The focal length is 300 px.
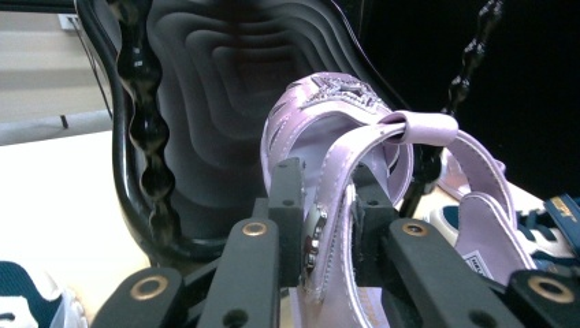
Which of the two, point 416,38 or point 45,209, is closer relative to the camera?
point 45,209

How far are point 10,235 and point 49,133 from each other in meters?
1.365

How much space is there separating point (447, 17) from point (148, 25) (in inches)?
47.42

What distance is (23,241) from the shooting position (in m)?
0.273

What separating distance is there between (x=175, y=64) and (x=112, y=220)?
0.175m

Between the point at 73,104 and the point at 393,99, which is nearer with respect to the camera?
the point at 393,99

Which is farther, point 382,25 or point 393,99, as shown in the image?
point 382,25

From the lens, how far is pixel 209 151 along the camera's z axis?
0.220 meters

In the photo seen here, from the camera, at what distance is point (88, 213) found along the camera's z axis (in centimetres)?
30.9

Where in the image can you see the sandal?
(342, 137)

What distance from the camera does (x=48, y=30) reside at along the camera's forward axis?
1157 millimetres

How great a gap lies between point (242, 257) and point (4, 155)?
0.465 meters

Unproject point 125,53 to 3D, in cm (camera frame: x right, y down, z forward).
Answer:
(-6.3, -4.2, 11.2)

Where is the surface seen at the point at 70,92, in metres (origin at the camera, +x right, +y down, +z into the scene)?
(-0.981, -0.321, 1.310)

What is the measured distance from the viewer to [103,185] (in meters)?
0.347

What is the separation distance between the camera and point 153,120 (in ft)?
0.423

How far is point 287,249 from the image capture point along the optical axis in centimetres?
7.8

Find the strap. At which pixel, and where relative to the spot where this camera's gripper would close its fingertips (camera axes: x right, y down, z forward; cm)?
(334, 219), offset (0.3, 0.8, -3.1)

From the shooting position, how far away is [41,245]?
272 millimetres
